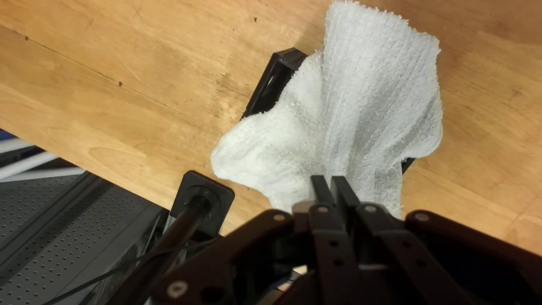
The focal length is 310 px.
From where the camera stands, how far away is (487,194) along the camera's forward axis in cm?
37.5

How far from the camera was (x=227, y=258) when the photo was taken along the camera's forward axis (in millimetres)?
96

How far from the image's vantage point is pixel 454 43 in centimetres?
32.4

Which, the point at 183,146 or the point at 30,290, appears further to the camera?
the point at 30,290

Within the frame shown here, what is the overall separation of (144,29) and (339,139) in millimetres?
311

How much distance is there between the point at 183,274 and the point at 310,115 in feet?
0.39

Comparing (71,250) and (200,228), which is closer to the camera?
(200,228)

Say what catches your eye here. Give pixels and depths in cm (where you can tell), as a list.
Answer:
- basket [272, 82]
- towel [372, 98]: 17.1 cm

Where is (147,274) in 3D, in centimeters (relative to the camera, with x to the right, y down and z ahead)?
(-11.9, 11.5, 29.7)

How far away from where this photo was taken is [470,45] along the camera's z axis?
322mm

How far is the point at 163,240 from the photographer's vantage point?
34.3 cm

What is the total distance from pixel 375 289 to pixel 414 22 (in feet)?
1.04

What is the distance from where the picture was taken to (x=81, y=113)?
430 millimetres

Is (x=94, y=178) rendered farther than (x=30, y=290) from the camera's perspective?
Yes

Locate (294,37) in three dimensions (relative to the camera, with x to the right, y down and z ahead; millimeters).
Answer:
(25, -130, 348)

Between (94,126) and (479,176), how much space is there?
0.50m

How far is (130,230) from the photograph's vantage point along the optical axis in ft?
3.86

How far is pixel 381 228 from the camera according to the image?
0.366 ft
